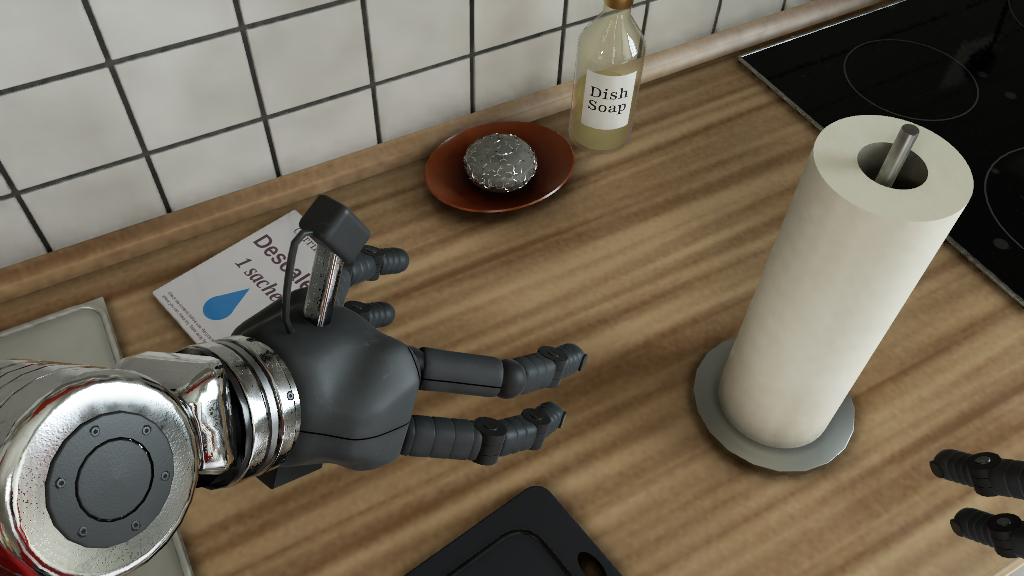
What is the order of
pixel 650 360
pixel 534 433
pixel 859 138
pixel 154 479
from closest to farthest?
pixel 154 479 < pixel 534 433 < pixel 859 138 < pixel 650 360

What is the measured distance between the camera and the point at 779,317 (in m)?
0.567

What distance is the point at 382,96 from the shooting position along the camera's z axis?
809 millimetres

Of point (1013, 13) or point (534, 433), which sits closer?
point (534, 433)

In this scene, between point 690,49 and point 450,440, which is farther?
point 690,49

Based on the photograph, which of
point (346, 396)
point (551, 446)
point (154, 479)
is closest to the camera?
point (154, 479)

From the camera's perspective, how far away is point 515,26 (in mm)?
829

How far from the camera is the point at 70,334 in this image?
0.715 m

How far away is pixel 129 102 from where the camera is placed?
68.5 cm

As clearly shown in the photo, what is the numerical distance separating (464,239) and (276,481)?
435 mm

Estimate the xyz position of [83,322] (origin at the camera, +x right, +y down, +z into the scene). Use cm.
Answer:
(-36.4, 2.9, 72.3)

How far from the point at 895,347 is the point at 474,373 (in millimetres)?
487

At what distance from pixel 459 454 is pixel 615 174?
506mm

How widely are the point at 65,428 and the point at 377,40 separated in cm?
56.4

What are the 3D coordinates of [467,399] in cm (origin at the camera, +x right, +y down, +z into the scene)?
(-3.6, 9.0, 69.0)

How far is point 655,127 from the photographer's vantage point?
91.1 centimetres

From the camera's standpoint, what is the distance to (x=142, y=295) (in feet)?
2.450

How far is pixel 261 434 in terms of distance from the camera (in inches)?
13.10

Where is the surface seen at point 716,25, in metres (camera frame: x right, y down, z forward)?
(0.235, -0.302, 0.979)

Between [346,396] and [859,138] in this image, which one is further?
[859,138]

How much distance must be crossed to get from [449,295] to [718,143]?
34.6 centimetres

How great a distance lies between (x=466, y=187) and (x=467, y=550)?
370 millimetres

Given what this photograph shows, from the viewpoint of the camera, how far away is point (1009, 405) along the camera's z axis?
2.305ft
